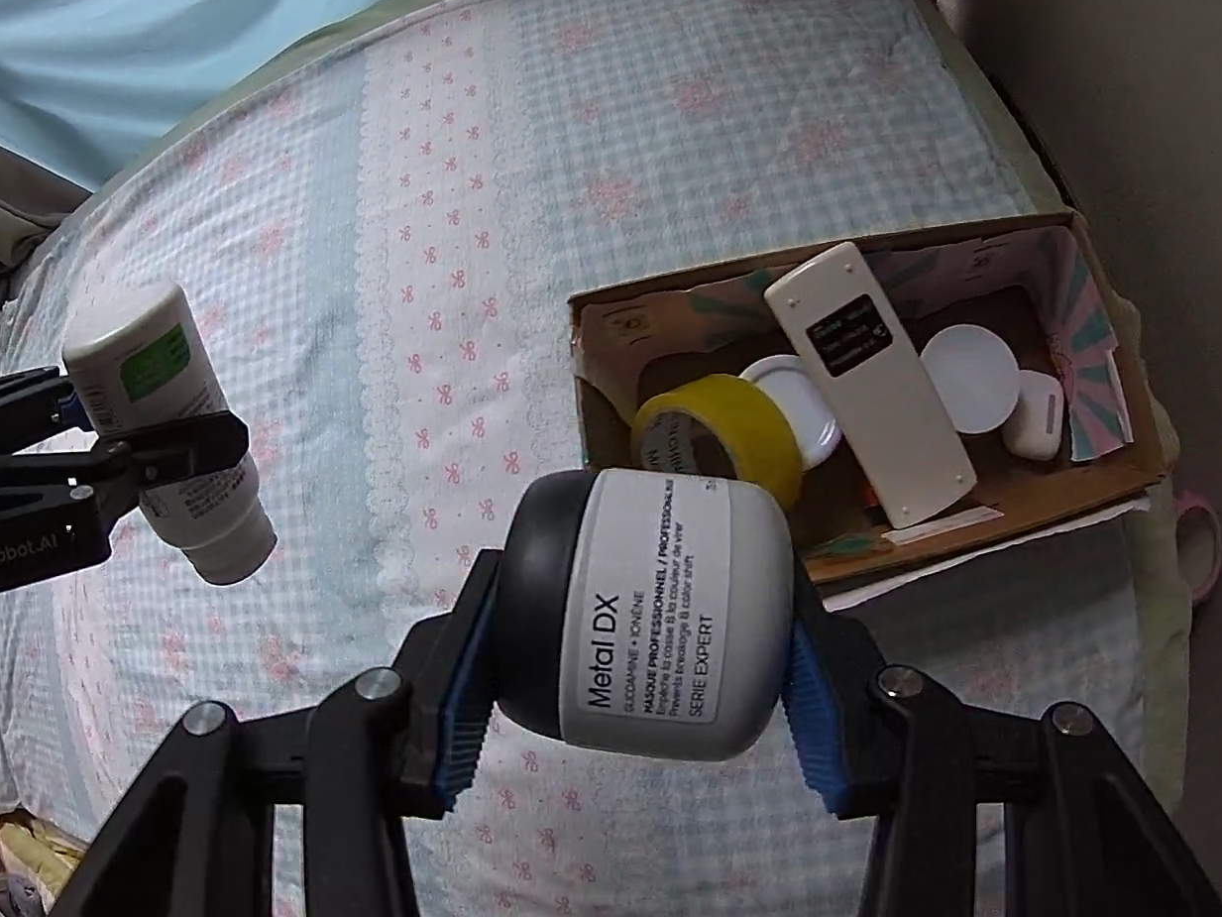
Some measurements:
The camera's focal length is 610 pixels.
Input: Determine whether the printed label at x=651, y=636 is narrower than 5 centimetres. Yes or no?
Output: Yes
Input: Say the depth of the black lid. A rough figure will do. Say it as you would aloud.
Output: Nine centimetres
